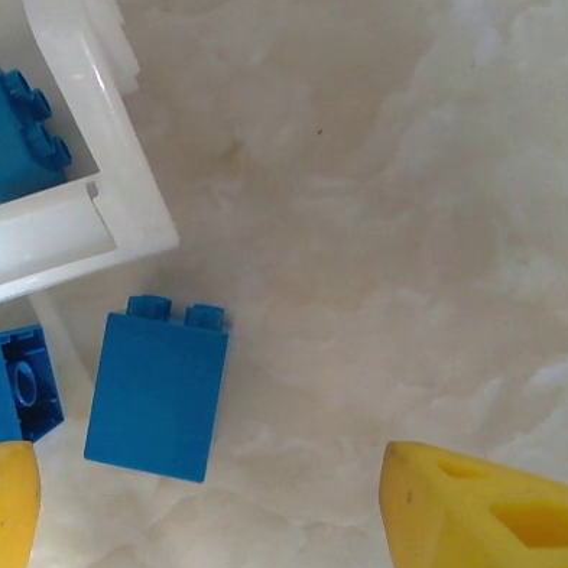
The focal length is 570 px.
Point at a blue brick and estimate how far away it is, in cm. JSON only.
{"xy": [159, 392], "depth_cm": 14.4}
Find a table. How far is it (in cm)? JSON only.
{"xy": [438, 192], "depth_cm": 17.1}
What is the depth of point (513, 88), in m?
0.171
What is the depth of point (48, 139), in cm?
15.7
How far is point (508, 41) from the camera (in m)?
0.171
